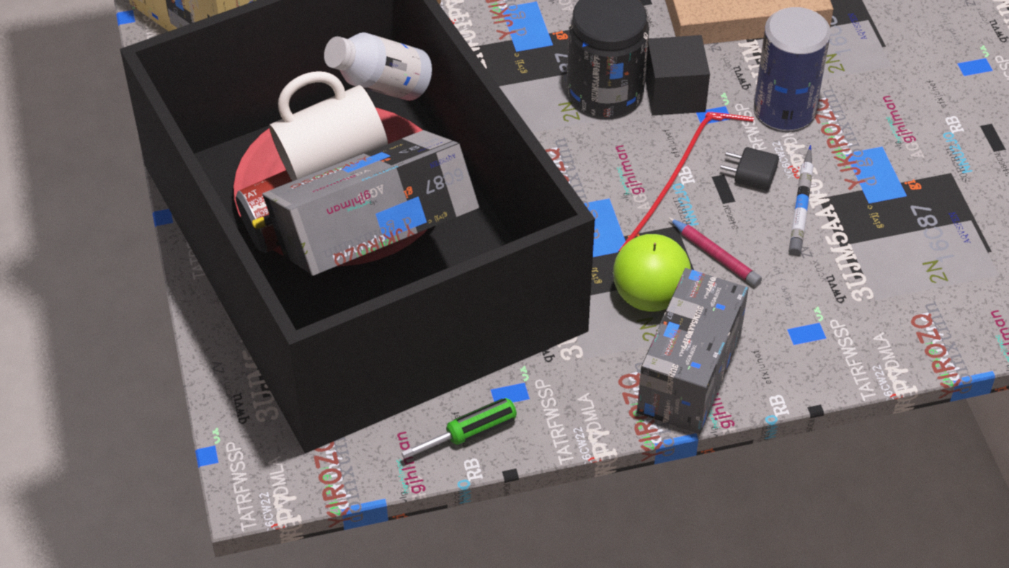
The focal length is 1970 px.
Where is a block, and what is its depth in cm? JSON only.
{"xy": [677, 75], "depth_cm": 203.4}
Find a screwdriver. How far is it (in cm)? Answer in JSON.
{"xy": [471, 425], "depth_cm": 180.8}
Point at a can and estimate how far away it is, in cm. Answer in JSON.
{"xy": [791, 68], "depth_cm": 198.6}
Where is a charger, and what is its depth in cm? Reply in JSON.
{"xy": [754, 168], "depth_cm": 200.2}
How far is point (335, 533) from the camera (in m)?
2.652
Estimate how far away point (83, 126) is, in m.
3.107
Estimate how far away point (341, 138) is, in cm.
185.5
